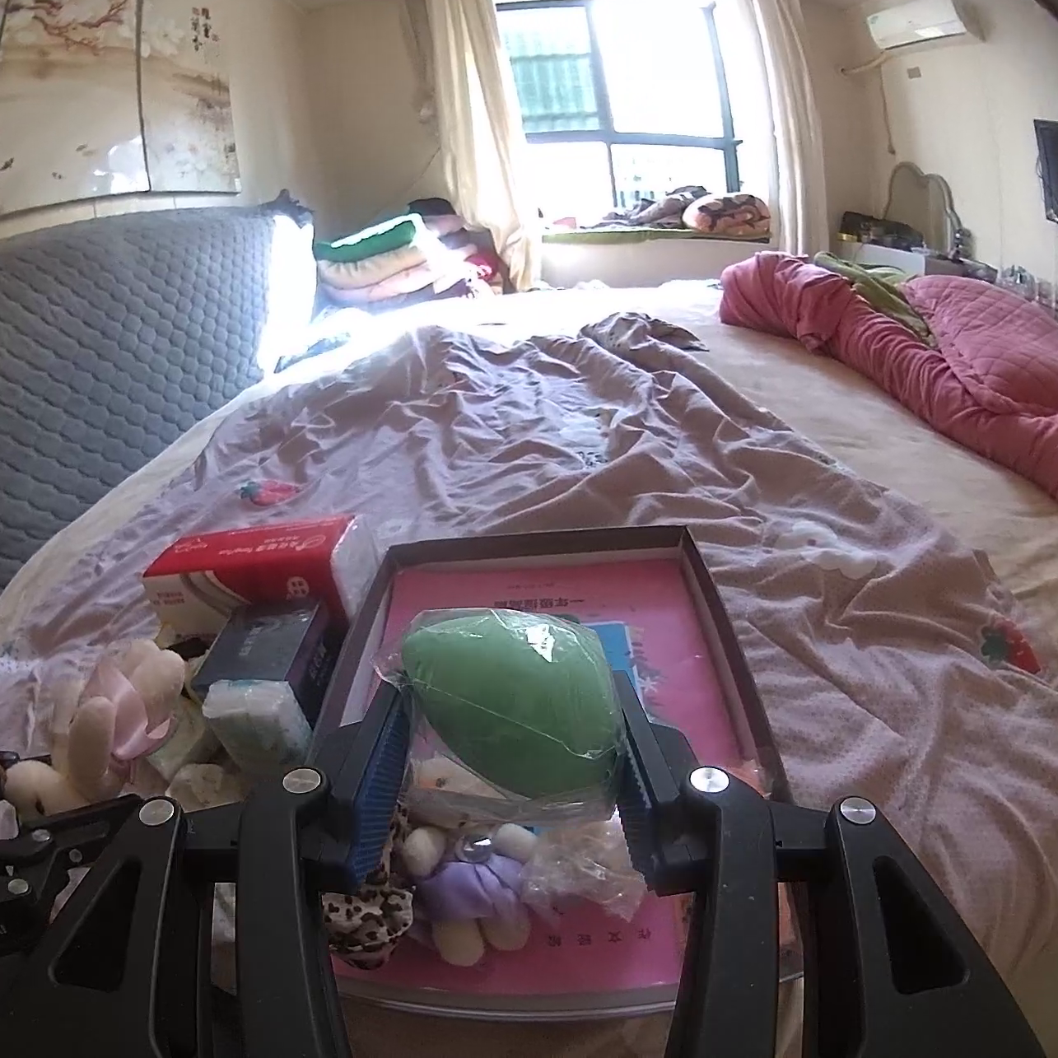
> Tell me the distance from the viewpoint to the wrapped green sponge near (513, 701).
Roughly 9.7 centimetres.
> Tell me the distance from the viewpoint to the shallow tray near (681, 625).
Roughly 31.4 centimetres.
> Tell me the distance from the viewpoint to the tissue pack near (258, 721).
Roughly 21.8 centimetres.
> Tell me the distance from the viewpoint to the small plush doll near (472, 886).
Roughly 16.8 centimetres.
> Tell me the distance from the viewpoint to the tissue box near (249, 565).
Roughly 30.3 centimetres.
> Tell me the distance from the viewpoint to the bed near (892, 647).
Roughly 26.3 centimetres.
